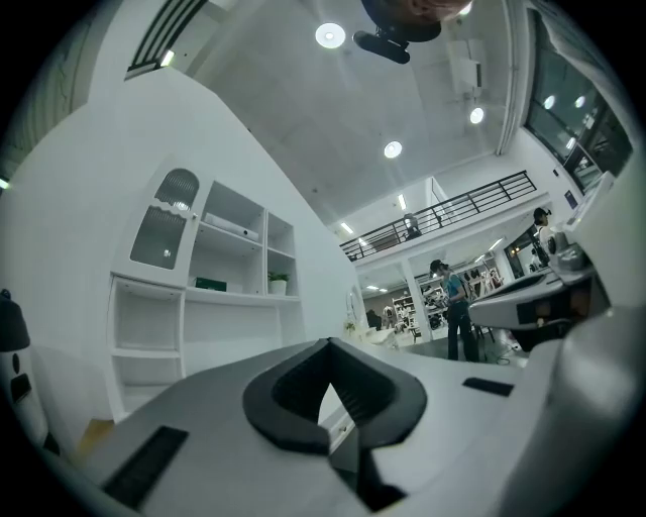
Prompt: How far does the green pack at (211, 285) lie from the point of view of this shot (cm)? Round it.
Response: 64 centimeters

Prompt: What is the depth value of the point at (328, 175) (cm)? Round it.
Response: 418 centimeters

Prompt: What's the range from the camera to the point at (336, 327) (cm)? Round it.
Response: 169 centimeters

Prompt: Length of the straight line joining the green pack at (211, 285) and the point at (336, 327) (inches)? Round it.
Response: 56 inches

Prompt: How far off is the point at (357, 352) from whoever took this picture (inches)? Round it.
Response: 3 inches

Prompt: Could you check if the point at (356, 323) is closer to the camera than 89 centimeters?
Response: no

